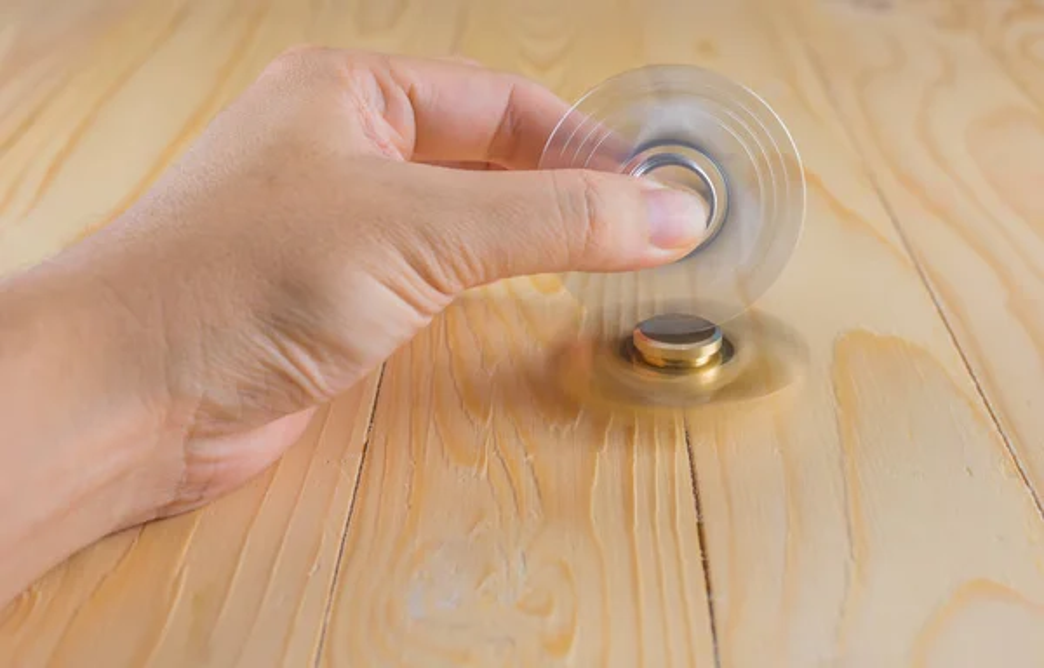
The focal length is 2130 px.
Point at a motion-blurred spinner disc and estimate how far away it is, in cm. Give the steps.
Location: (705, 164)
Edges: (635, 70), (747, 307)
Apparent size = √((747 − 635)² + (307 − 70)²) = 262 px
True size ≈ 6.0 cm
Distance from the camera = focal length × true size / apparent size = 2130 × 6.0 / 262 = 48.8 cm
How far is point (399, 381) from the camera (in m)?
0.502
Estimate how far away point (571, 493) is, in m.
0.454
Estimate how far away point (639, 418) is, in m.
0.482
